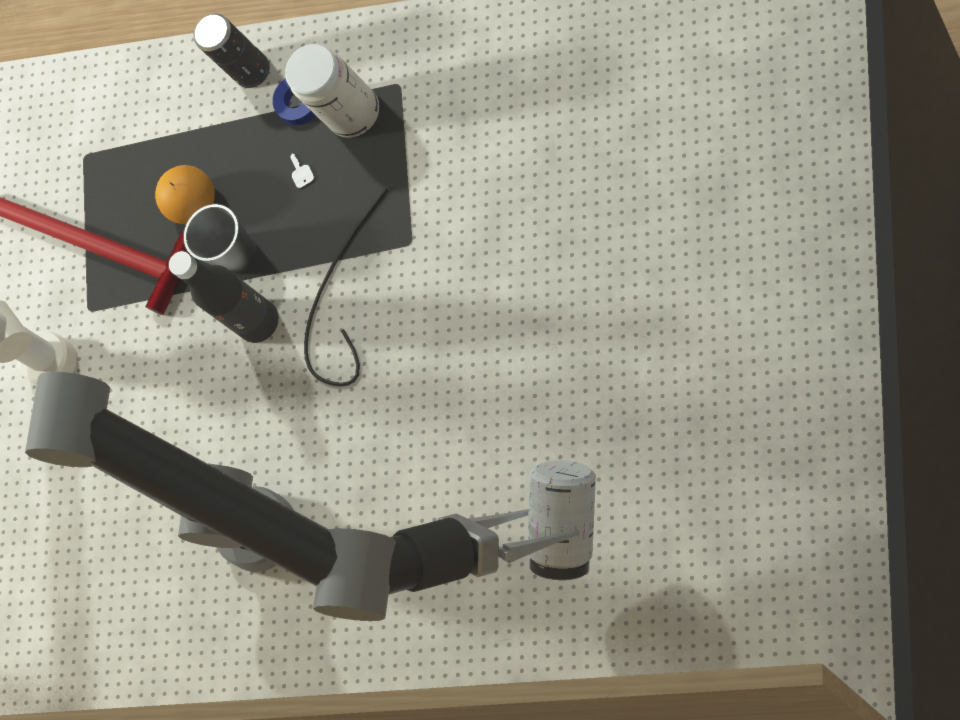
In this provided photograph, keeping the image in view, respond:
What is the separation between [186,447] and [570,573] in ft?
2.034

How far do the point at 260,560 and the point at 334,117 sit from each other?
579 mm

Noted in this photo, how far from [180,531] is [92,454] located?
0.367m

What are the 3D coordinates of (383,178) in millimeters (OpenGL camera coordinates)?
(-126, 236, -3472)

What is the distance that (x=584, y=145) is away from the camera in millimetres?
3387

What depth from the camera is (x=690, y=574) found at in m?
3.170

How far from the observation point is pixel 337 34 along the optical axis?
356.2 cm

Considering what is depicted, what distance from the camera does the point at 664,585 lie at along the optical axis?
317.7 centimetres

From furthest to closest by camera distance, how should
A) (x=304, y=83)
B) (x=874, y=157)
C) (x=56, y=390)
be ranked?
(x=304, y=83) → (x=874, y=157) → (x=56, y=390)

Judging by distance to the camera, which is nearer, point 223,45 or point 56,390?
point 56,390

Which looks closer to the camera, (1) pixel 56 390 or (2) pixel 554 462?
(1) pixel 56 390

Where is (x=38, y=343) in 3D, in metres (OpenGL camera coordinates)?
(-0.576, 0.022, -3.483)

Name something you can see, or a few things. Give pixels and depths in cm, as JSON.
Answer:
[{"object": "jar", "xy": [332, 90], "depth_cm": 338.3}, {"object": "key", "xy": [301, 173], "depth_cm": 351.2}]

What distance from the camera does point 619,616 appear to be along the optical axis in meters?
3.184

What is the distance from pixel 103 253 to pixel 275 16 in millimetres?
1046

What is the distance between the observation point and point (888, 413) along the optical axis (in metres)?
3.012

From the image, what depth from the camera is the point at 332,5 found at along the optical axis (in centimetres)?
446.4

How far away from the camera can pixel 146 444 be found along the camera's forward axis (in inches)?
114.00
